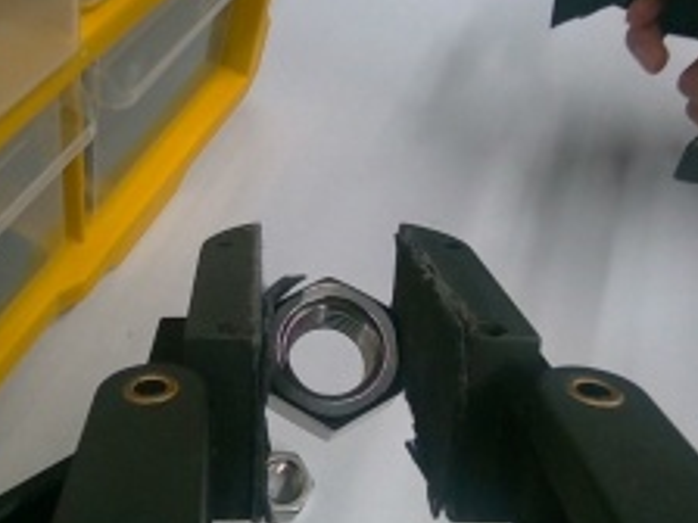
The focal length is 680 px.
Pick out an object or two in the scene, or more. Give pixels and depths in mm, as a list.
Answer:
- held nut (288, 477): 234 mm
- large steel nut (328, 353): 278 mm

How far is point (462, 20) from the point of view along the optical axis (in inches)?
17.33

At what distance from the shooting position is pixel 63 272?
0.23 meters

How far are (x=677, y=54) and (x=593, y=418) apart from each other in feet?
1.62

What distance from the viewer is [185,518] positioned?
0.05 meters

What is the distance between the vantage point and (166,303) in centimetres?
26.7

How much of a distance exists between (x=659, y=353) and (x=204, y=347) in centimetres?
30.5

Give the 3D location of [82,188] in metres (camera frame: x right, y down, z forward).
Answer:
(-0.091, -0.025, 0.222)

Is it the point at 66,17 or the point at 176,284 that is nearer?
the point at 66,17

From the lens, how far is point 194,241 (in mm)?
287

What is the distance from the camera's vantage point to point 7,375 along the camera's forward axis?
0.758 feet

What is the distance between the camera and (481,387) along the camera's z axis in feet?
0.25

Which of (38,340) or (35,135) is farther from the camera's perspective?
(38,340)

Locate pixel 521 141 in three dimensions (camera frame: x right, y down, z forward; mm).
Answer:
(95, -67, 389)

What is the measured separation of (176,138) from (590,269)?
0.693ft

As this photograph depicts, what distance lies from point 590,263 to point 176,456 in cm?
32.3

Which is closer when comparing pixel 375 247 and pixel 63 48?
pixel 63 48

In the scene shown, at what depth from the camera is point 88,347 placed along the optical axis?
246mm
